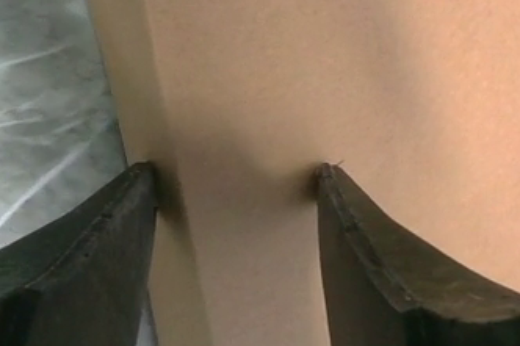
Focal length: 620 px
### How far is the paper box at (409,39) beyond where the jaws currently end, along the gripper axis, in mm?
23 millimetres

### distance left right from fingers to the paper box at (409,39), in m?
0.041 metres right

